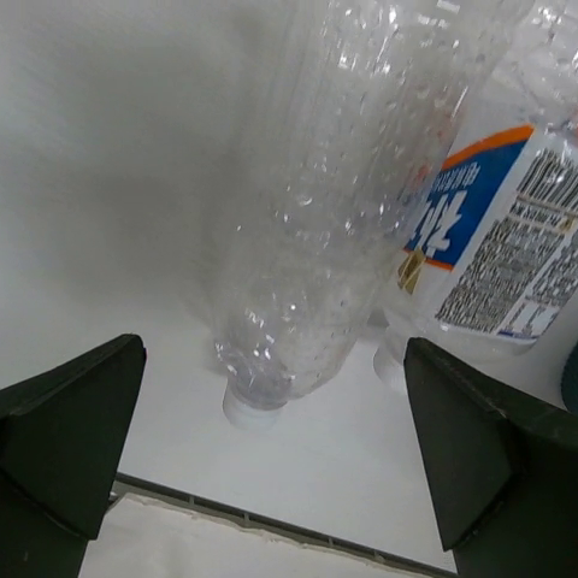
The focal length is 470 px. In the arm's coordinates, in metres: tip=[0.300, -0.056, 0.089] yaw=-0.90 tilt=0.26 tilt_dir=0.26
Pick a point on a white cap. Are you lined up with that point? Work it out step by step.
White cap: pixel (245, 416)
Where the gripper would land: (259, 225)
Offset right in the picture: about -0.012 m
Offset up in the picture: about -0.083 m
Picture right, in the arm's axes = (cos(yaw), sin(yaw)) = (cos(-0.90), sin(-0.90)) = (0.622, -0.783)
Picture up, in the arm's axes = (-sin(yaw), cos(yaw)) = (0.783, 0.622)
Move = offset right * picture right + offset up * picture up = -0.012 * (0.622, -0.783) + (-0.083) * (0.783, 0.622) = (-0.072, -0.042) m
Goal = tip + move = (0.300, -0.056) + (-0.072, -0.042) = (0.228, -0.098) m
Length of the move = sqrt((-0.072)^2 + (-0.042)^2) = 0.083 m
Lined up (within 0.02 m)? 0.083 >= 0.02, so no
